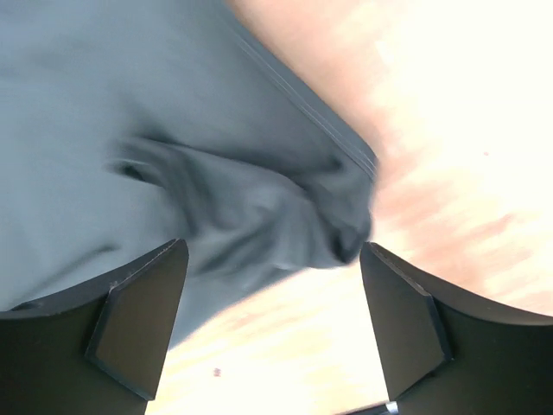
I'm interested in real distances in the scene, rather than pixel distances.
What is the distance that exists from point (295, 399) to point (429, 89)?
28.3 centimetres

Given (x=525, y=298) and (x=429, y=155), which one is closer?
(x=429, y=155)

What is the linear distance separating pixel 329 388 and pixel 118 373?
25.7 cm

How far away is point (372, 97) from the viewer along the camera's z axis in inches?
7.70

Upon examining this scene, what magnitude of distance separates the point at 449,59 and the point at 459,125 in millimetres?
37

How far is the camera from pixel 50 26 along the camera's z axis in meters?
0.220

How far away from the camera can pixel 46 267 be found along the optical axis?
1.030 feet

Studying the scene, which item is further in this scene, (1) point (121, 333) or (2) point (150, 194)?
(2) point (150, 194)

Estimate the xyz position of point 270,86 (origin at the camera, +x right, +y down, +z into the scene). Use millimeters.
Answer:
(-5, -74, 205)

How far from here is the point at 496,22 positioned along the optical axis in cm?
16.9

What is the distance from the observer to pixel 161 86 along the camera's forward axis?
0.221 metres

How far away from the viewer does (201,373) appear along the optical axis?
1.070ft

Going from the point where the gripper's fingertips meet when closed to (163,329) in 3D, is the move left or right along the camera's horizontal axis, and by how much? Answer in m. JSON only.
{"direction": "left", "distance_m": 0.038}

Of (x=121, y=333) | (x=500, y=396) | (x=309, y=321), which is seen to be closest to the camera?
(x=500, y=396)

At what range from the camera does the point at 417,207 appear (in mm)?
215

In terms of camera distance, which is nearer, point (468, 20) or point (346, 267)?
point (468, 20)

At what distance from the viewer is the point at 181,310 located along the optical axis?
0.948 ft

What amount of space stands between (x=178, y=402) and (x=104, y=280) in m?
0.324

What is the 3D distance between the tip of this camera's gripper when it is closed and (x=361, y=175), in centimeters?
9.3

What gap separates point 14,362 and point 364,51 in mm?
196

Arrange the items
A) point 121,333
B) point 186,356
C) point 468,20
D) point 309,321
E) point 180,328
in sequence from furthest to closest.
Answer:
point 186,356
point 180,328
point 309,321
point 468,20
point 121,333

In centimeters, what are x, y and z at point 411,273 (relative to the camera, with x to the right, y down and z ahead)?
(4.0, 2.0, 10.1)

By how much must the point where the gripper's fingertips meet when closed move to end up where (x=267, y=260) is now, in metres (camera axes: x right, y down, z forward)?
(-0.005, 0.022, 0.101)

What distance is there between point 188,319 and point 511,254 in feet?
0.820

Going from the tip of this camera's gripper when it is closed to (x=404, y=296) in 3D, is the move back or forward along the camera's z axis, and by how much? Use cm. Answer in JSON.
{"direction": "back", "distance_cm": 5.3}

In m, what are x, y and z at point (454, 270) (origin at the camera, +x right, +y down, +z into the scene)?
(0.119, 0.043, 0.227)

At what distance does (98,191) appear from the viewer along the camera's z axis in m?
0.265
